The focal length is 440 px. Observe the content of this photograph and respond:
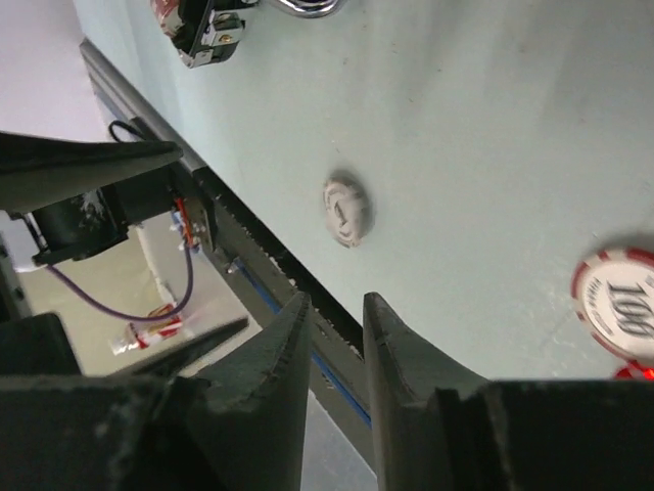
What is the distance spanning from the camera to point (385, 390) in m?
0.09

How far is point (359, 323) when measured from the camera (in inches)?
11.72

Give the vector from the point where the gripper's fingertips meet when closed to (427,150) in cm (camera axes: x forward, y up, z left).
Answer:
(3.1, 5.7, -3.8)

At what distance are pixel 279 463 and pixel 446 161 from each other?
13.0 centimetres

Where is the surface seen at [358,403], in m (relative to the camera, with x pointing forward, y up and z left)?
(0.340, -0.123, -0.024)

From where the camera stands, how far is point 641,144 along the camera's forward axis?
11.6 cm

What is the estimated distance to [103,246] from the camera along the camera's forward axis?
17.29 inches

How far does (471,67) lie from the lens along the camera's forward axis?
0.15 meters

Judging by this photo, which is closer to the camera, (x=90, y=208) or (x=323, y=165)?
(x=323, y=165)

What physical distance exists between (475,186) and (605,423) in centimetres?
14.5

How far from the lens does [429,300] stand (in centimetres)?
21.9

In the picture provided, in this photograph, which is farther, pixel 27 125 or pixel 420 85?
pixel 27 125

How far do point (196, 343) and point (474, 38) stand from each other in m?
0.15

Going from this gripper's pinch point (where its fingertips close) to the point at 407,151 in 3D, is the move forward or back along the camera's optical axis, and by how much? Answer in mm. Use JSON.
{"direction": "forward", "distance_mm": 41}

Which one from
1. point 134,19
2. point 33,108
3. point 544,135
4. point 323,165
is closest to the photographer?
point 544,135

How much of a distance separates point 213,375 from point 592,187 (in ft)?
0.40

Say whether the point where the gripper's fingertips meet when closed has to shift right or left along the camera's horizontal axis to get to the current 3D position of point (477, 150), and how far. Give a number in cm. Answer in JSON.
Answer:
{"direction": "right", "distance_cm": 5.2}

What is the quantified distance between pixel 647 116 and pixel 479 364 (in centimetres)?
13.2

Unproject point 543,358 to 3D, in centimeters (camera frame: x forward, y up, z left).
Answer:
(17.4, -4.5, -8.7)

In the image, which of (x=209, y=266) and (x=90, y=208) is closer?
(x=90, y=208)

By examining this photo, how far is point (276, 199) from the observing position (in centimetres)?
31.5

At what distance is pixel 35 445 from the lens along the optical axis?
0.03 meters

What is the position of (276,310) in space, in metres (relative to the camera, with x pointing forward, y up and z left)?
(0.402, -0.059, 0.046)

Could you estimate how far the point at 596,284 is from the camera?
0.14m

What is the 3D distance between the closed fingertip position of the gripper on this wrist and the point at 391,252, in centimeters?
8.6

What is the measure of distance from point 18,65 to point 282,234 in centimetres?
53.5

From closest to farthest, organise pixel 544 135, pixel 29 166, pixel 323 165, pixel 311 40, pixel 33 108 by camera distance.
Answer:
pixel 544 135 < pixel 29 166 < pixel 311 40 < pixel 323 165 < pixel 33 108
